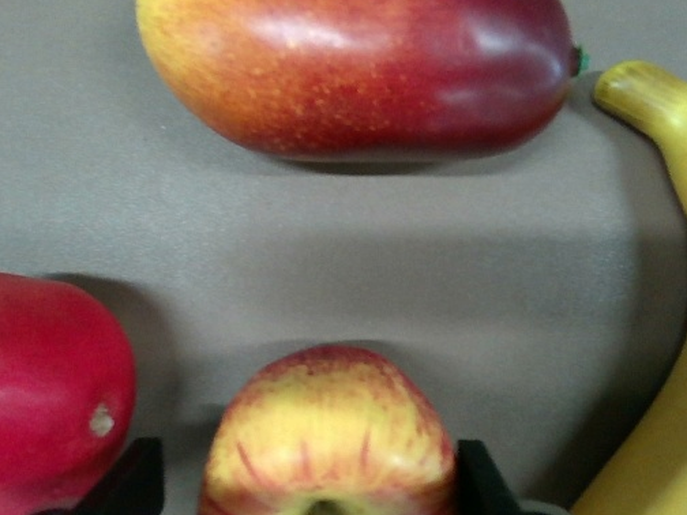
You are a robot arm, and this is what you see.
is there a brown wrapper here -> No.
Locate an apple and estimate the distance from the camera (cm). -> (326,485), 12.0 cm
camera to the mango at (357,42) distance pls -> 12.6 cm.
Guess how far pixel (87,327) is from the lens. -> 14.4 cm.
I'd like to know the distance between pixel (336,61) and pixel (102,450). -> 11.9 cm.
